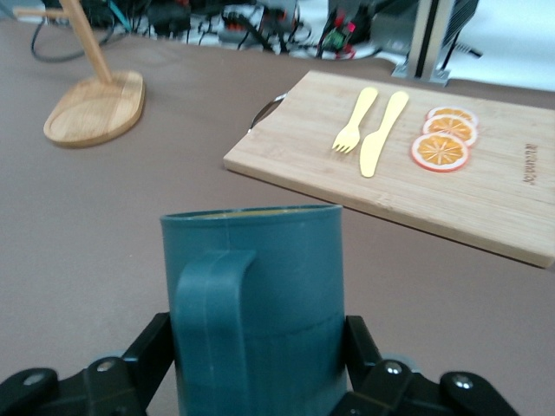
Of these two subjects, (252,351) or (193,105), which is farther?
(193,105)

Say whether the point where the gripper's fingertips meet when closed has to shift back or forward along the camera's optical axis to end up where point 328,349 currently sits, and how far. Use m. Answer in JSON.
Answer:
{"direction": "back", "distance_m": 0.034}

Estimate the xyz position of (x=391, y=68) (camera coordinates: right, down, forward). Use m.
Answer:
(0.177, -0.227, 0.531)

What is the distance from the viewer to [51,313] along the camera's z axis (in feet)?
0.931

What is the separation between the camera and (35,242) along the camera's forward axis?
13.45 inches

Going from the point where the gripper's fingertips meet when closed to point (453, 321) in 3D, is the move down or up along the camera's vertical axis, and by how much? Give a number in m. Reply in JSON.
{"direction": "down", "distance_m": 0.021}

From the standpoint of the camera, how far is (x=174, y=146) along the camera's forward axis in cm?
44.2

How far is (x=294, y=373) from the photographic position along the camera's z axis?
12.0 centimetres

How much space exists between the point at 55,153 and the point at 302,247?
46.5 cm

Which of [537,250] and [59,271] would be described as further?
[59,271]

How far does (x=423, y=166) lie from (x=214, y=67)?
428mm

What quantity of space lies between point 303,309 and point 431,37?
47.7 centimetres

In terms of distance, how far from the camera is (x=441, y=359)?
0.235 metres

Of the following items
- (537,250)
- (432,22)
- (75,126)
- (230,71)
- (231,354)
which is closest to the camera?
(231,354)

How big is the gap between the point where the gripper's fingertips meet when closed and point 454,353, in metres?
0.158

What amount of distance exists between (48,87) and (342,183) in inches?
22.82

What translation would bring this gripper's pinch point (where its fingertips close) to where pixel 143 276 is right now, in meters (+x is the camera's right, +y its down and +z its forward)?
(-0.113, -0.003, 0.139)

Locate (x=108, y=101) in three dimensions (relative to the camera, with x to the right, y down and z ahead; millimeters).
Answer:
(-268, -172, 521)

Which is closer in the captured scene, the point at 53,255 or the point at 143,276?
the point at 143,276

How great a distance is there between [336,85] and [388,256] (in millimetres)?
294

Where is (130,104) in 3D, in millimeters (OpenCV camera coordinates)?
(-229, -164, 511)

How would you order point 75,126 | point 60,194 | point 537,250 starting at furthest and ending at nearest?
point 75,126 > point 60,194 > point 537,250

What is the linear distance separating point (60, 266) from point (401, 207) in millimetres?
329

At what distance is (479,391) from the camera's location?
96mm

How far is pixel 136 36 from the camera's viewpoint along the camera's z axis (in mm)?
755

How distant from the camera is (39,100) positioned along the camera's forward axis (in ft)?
1.855

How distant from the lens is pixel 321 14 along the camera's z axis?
0.780 m
